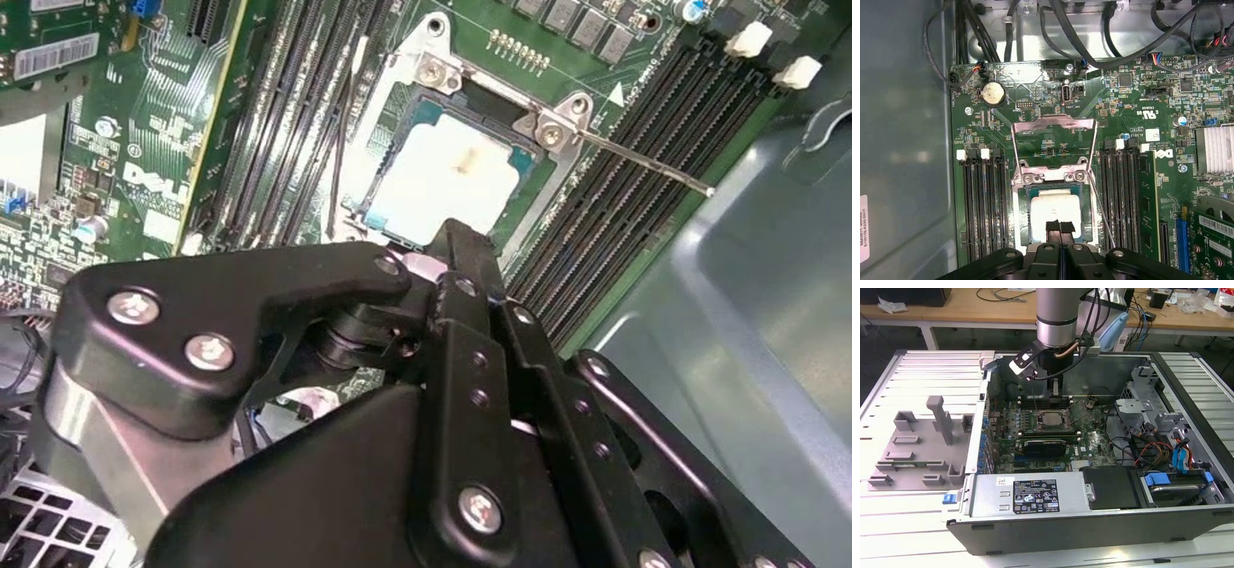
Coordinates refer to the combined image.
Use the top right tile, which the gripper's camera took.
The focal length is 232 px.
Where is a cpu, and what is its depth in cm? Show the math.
Pixel: (1053, 207)
Endpoints: (1030, 216), (1081, 213)
Size in pixels = sqrt((1081 - 1030)**2 + (216 - 213)**2) = 51 px
Actual size ~ 4.5 cm
Depth = focal length * actual size / size in pixels = 232 * 4.5 / 51 = 20.5 cm
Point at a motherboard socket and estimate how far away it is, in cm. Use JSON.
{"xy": [1021, 219], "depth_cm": 21.0}
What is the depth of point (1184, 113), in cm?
21.8
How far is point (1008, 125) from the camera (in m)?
0.214
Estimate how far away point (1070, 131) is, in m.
0.215
